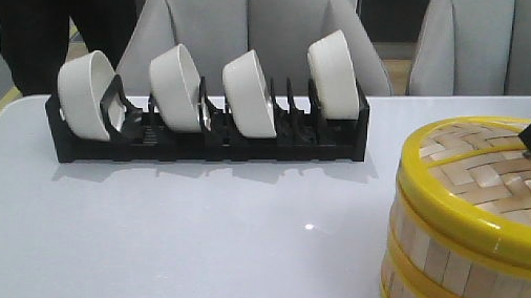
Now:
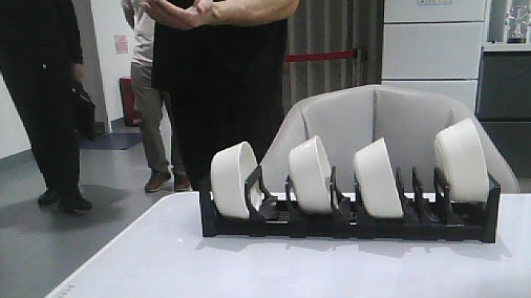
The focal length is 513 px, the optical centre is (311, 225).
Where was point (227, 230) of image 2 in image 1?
[86, 154]
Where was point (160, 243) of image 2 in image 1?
[8, 174]
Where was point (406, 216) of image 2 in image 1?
[279, 136]
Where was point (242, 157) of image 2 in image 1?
[95, 70]
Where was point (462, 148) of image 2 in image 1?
[333, 64]
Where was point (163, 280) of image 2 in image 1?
[16, 226]
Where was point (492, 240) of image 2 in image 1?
[361, 159]
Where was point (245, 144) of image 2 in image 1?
[96, 53]
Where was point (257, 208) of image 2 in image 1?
[119, 127]
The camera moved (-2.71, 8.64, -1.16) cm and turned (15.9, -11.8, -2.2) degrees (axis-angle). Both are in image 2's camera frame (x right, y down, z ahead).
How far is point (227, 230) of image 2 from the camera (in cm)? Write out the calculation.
Same point in image 1: (86, 154)
Lens distortion: small
Corrected for the turn = (86, 154) rotated by (-15.9, 11.8, 2.2) degrees = (204, 292)
Shift in y = 292 - 230 = 62 px
Pixels from centre = 292 - 225 = 67 px
Depth = (focal length × move down - pixels from centre × move ahead) / shift = (513 × 8.64 - 67 × (-1.16)) / 62 = (4432.32 - (-77.72)) / 62 = 4510.04 / 62 = 72.7 cm
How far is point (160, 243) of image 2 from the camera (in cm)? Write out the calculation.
Same point in image 1: (8, 174)
Lens distortion: small
Corrected for the turn = (8, 174) rotated by (-15.9, 11.8, 2.2) degrees = (135, 307)
Shift in y = 307 - 243 = 64 px
Pixels from centre = 307 - 225 = 82 px
Depth = (focal length × move down - pixels from centre × move ahead) / shift = (513 × 8.64 - 82 × (-1.16)) / 64 = (4432.32 - (-95.12)) / 64 = 4527.44 / 64 = 70.7 cm
